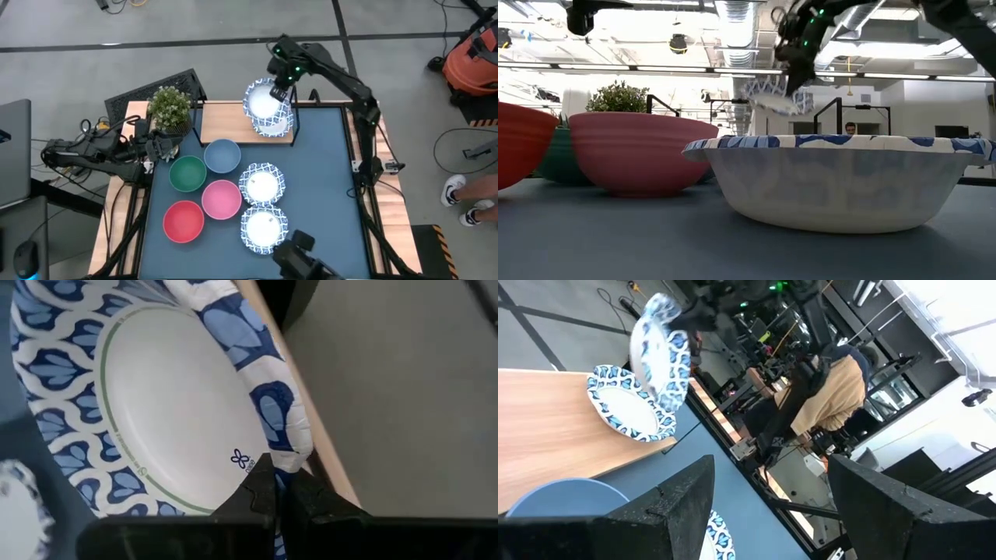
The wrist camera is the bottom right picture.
lateral correction for the like bowl at x=625, y=407: 24.5 cm left
end effector advance needed to reach the like bowl at x=625, y=407: 35.7 cm
